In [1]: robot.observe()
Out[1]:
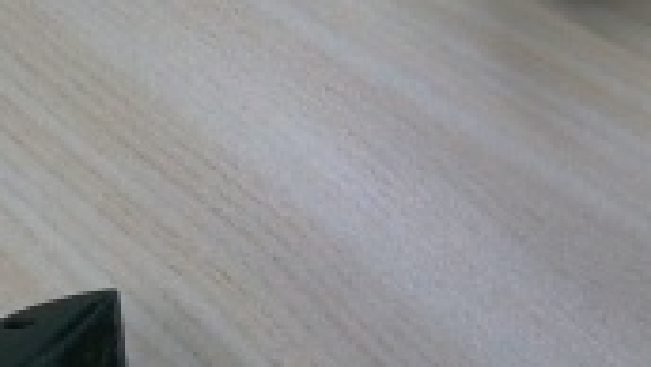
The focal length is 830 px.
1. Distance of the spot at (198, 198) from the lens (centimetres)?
11.9
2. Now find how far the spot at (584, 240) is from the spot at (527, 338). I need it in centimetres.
1.7
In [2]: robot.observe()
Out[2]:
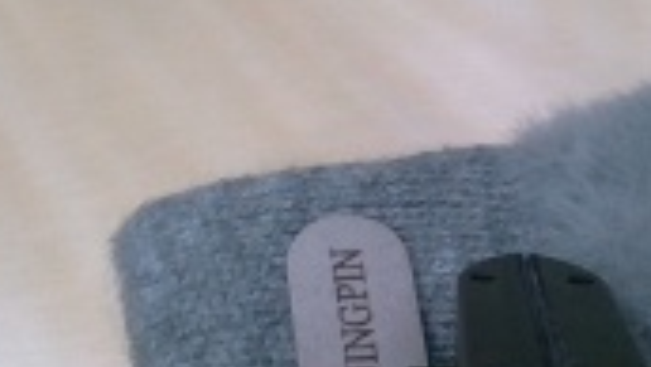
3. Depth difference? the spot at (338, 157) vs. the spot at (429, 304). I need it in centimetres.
3.5
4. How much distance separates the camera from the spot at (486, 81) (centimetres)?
15.9
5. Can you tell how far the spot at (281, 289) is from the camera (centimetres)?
12.7
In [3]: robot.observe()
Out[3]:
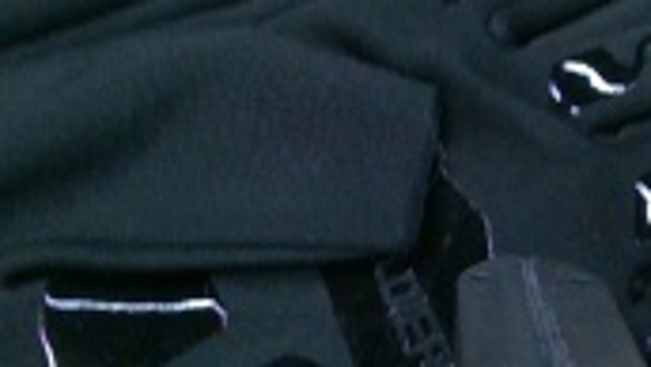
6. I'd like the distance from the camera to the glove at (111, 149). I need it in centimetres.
13.6
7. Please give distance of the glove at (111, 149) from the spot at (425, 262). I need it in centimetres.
5.3
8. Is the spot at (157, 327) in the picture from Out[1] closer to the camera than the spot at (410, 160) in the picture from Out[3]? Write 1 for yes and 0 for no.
1
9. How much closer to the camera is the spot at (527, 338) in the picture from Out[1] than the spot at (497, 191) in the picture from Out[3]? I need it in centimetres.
2.4
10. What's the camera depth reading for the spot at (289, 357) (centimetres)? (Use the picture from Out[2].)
11.6
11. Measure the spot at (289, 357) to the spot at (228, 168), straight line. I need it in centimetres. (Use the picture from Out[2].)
5.4
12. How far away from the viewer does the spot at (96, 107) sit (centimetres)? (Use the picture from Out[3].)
13.7
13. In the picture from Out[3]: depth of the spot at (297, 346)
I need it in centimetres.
11.9
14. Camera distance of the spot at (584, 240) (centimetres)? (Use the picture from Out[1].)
10.8
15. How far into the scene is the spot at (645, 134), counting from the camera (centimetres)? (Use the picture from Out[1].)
11.6
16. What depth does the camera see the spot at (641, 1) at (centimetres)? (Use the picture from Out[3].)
14.5
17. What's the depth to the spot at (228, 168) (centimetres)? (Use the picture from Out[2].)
16.1
